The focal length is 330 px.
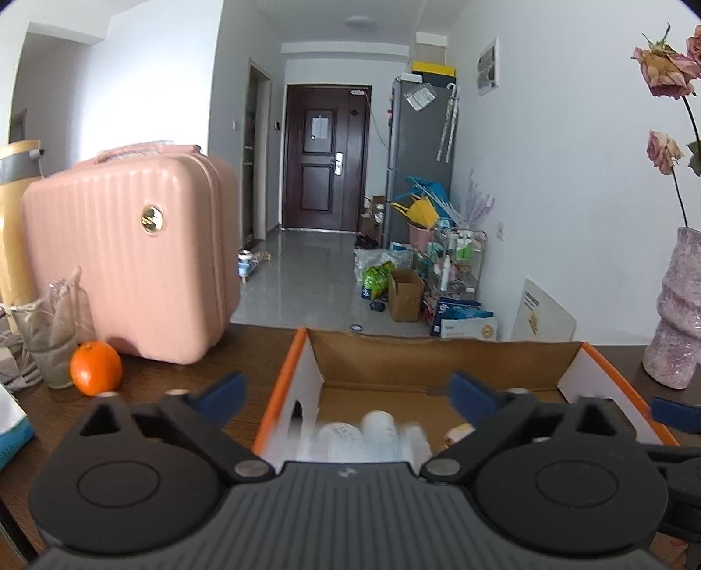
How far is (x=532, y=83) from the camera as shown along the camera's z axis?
112.9 cm

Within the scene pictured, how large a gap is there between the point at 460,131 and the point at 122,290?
2728 mm

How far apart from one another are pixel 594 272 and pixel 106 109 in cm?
360.9

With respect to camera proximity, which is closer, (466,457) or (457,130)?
(466,457)

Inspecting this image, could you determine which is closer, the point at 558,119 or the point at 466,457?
the point at 466,457

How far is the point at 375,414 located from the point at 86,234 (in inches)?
13.90

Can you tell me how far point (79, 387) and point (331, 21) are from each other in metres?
4.00

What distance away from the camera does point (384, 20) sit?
2.62 m

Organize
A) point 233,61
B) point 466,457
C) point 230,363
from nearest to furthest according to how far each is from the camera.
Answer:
1. point 466,457
2. point 230,363
3. point 233,61

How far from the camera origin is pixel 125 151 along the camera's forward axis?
32.1cm

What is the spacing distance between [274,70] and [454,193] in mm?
2841

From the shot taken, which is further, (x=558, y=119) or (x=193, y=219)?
(x=558, y=119)

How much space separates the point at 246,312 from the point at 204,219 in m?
1.99

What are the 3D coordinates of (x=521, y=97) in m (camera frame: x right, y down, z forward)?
(0.866, -0.979, 1.267)

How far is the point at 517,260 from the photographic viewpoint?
4.617 feet

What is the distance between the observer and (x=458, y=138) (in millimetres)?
2451

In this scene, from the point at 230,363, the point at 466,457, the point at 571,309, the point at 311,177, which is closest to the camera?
the point at 466,457

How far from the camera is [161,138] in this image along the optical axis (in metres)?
2.15

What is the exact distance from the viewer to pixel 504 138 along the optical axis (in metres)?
1.52

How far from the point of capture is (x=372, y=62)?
11.957 feet

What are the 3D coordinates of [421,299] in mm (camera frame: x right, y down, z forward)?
(478, 44, 2136)

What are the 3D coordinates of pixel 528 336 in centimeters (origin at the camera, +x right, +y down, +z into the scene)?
(74.9, 18.3, 121.4)

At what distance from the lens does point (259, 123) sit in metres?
3.43
